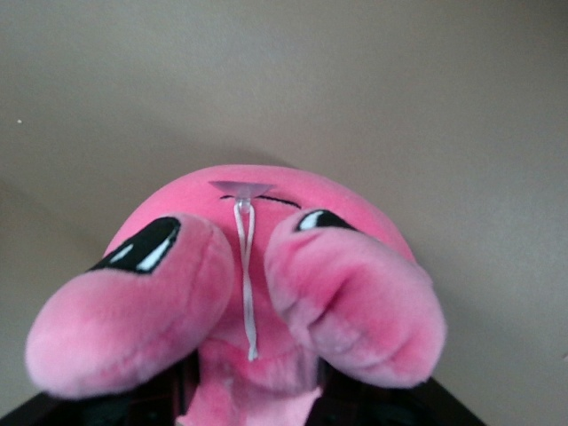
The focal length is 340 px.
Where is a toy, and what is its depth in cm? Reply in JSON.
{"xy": [275, 272], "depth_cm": 12.8}
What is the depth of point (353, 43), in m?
0.235
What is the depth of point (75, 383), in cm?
10.4
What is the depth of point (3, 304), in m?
0.293
